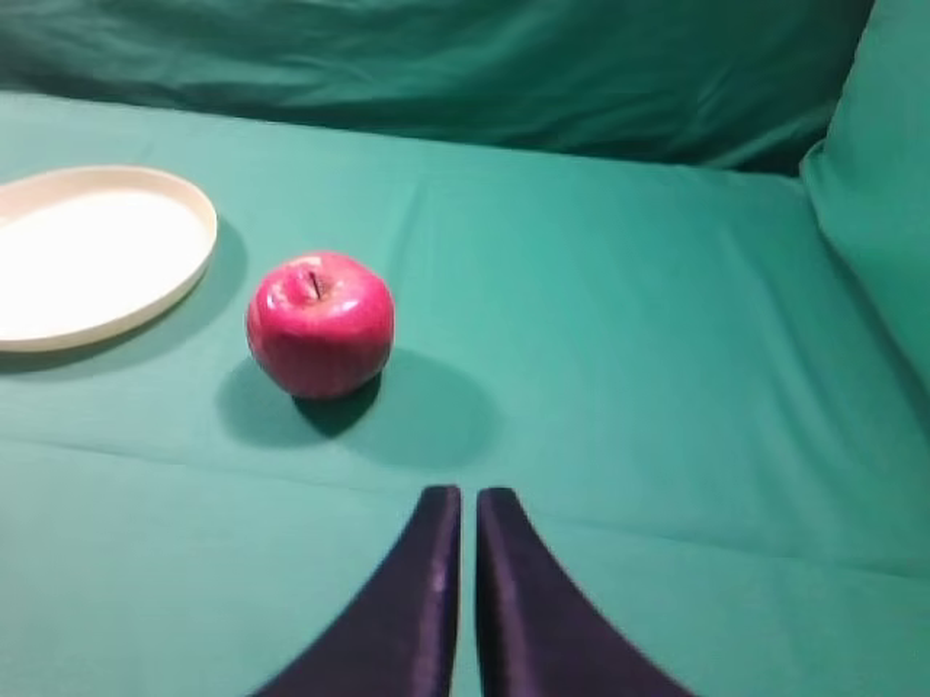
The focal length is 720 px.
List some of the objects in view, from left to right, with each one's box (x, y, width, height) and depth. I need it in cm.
- cream plate: [0, 166, 217, 185]; 49.1 cm
- red apple: [246, 251, 148, 148]; 35.9 cm

